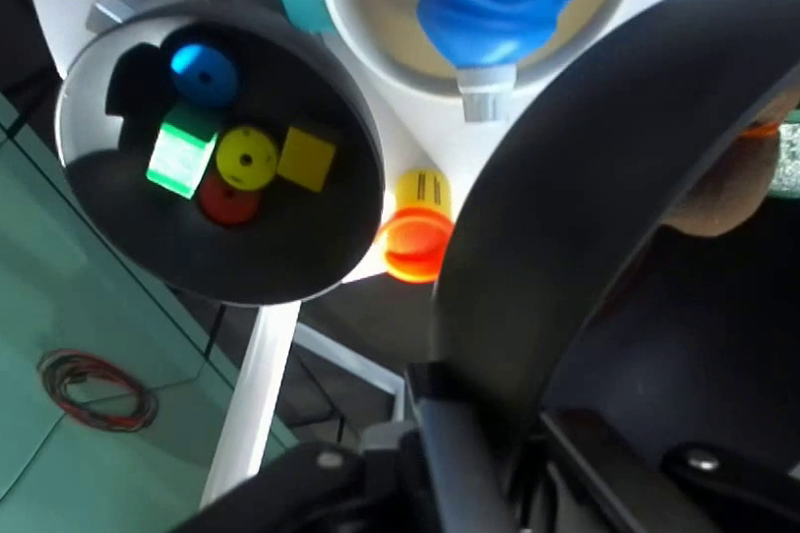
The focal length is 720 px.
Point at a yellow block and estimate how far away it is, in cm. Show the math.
Pixel: (307, 159)
Edge pixels: (282, 150), (329, 168)
Apparent size = sqrt((329 - 282)^2 + (168 - 150)^2) = 50 px
Actual size ≈ 2.8 cm
Depth = focal length * actual size / apparent size = 720 * 2.8 / 50 = 40.3 cm
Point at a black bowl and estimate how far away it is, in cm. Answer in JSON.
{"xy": [568, 201], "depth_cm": 12.2}
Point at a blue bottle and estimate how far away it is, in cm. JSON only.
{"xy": [489, 3], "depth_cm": 26.8}
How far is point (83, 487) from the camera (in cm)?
215.8
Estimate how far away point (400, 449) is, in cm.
13.0
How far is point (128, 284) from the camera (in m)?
1.780
